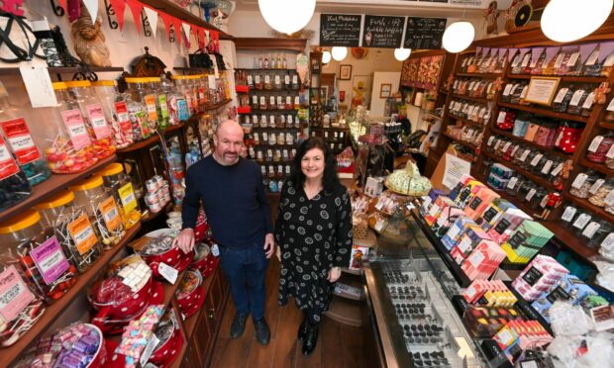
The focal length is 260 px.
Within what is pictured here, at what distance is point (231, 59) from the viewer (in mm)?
3666

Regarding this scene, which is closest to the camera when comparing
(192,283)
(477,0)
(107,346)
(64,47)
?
(64,47)

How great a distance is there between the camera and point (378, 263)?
214cm

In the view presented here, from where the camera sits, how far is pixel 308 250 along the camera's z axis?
185cm

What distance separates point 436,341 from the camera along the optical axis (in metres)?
1.48

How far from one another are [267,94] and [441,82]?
10.9 feet

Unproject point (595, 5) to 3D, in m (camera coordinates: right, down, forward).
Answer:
(1.80, -1.12, 1.63)

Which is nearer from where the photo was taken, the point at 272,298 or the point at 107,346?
the point at 107,346

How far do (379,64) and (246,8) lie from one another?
595 centimetres

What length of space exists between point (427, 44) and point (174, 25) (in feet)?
11.6

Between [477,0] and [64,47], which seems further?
[477,0]

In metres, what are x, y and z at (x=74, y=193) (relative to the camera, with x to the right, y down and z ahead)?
(-1.01, 0.04, 1.13)

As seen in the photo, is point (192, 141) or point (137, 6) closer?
point (137, 6)

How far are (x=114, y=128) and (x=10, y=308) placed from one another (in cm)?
85

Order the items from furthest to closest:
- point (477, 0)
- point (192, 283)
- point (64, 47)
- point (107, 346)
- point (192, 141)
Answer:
point (477, 0), point (192, 141), point (192, 283), point (107, 346), point (64, 47)

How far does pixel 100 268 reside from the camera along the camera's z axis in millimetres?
1105

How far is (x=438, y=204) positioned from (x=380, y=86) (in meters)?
7.39

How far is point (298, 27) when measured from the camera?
185 centimetres

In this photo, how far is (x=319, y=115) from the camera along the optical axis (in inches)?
230

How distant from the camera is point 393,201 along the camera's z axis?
220 centimetres

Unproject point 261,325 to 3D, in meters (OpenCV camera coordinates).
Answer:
(-0.40, 1.25, 2.30)

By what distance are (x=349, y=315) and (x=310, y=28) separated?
12.4 feet

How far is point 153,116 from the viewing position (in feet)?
5.31
